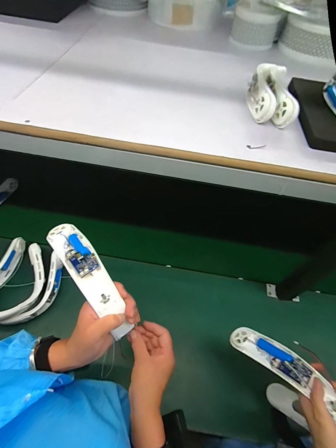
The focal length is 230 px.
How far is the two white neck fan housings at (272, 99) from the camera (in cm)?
46.8
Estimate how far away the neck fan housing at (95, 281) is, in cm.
39.4
